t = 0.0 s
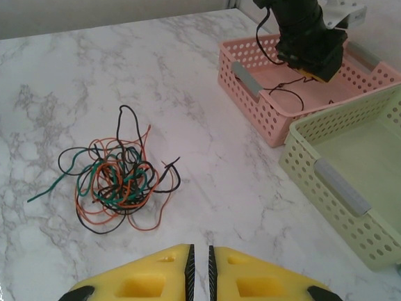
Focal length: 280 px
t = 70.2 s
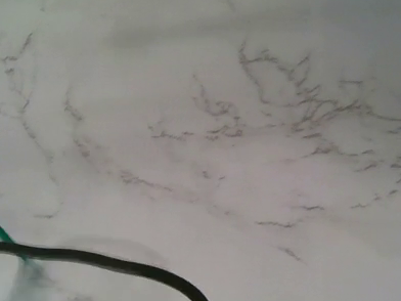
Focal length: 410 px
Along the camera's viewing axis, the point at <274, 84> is sixteen centimetres out.
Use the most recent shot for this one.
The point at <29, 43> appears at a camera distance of twenty-three centimetres.
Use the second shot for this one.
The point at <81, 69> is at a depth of twenty-one centimetres.
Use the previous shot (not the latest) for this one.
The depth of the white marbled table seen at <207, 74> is fifty-seven centimetres.
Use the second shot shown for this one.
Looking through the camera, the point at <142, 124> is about twenty centimetres away.
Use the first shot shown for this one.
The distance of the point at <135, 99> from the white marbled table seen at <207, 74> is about seventeen centimetres.
